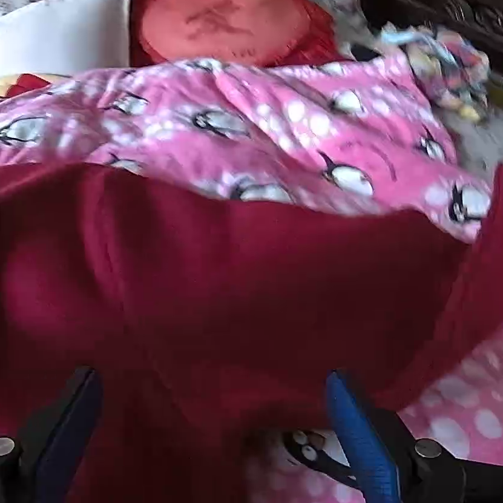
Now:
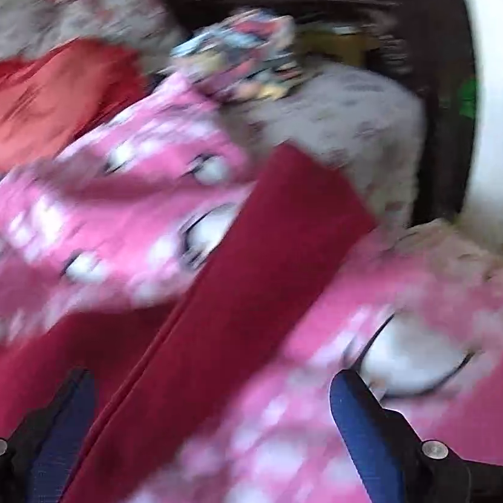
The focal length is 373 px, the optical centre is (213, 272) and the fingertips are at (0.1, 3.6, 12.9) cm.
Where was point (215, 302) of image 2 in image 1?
[487, 258]
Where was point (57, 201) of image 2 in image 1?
[321, 111]
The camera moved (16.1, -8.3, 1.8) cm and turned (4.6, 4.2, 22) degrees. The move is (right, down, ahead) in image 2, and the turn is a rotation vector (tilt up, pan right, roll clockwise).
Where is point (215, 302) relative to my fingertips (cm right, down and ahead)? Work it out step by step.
In image 1: (487, 258)
Lens distortion: too large to triangulate
Estimated depth ≈ 19.9 cm
Right of the camera = (x - centre x) × depth / focal length = (215 - 213) × 19.9 / 373 = 0.1 cm
Down from the camera = (y - centre y) × depth / focal length = (302 - 272) × 19.9 / 373 = 1.6 cm
From the fingertips = (right, down, depth) - fingertips = (0.1, 1.6, 19.9) - (0.1, 3.6, 12.9) = (0.0, -2.0, 7.0) cm
Would the fingertips close on that exact spot? no
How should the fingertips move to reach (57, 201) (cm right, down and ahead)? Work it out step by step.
In image 1: (321, 111)
Lens distortion: too large to triangulate
Estimated depth ≈ 31.4 cm
Right of the camera ≈ -14.2 cm
Down from the camera ≈ -6.5 cm
From the fingertips = (right, down, depth) - fingertips = (-14.2, -6.5, 31.4) - (0.1, 3.6, 12.9) = (-14.3, -10.1, 18.5) cm
Would the fingertips close on that exact spot? no
